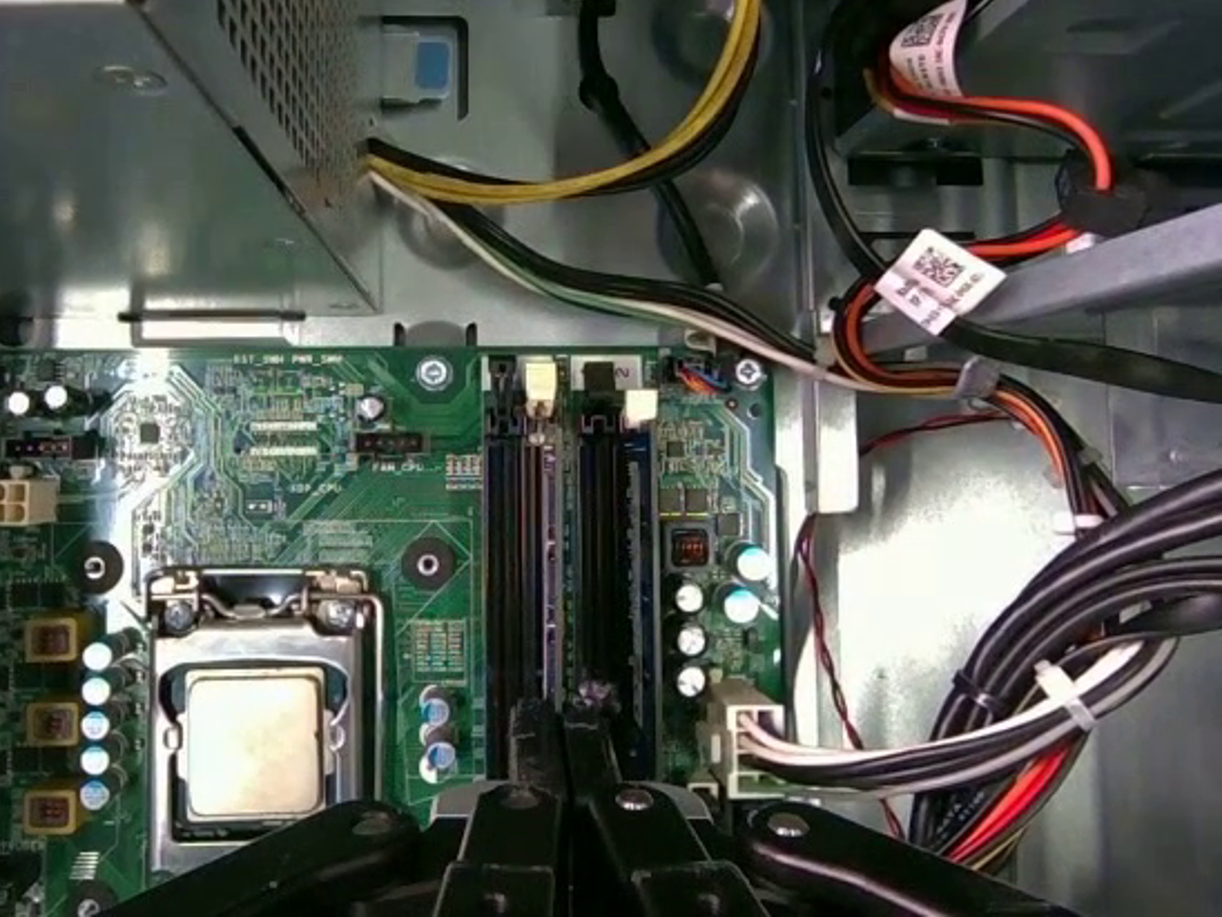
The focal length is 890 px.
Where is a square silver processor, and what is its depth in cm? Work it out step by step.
Pixel: (253, 726)
Opposite edges: (253, 670), (253, 819)
Size in the image = 819 - 670 = 149 px
Physical size ≈ 3.3 cm
Depth = focal length · physical size / size in the image = 890 · 3.3 / 149 = 19.7 cm
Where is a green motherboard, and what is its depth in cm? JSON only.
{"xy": [74, 558], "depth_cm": 20.0}
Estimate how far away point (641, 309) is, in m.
0.205
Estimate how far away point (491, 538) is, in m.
0.200
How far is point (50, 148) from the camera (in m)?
0.096
